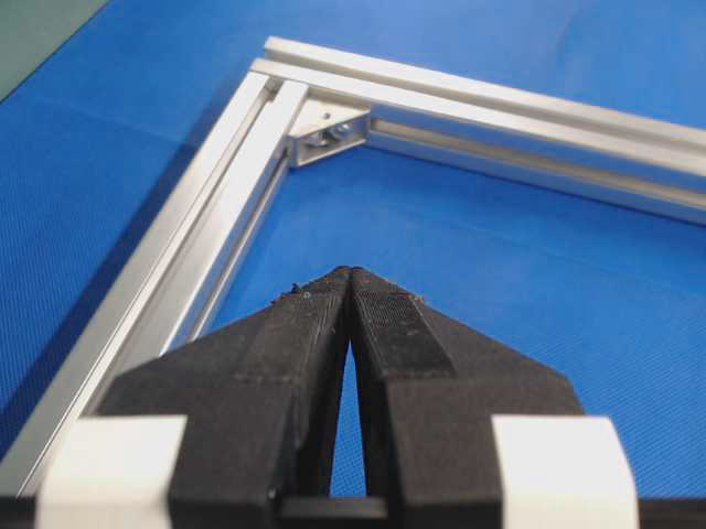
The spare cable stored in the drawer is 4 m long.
### Would you say the point at <513, 382> is behind the point at <688, 201>, depth-wise, from the camera's view? (yes/no)
No.

### What is the depth value of the point at <632, 76> (cm)? Round it. Digits only.
37

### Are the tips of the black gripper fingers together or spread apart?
Together at the tips

### Farther one, the corner bracket at <329, 128> or the point at <175, 71>?
point at <175, 71>

### Need depth of the point at <489, 143> from the camera. Measure in cm. Round it. Digits only.
31

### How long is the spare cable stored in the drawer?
The spare cable is 4 m long.

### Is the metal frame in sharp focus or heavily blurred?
The metal frame is in fairly sharp focus.

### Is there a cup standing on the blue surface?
No, there is no cup on the blue surface.

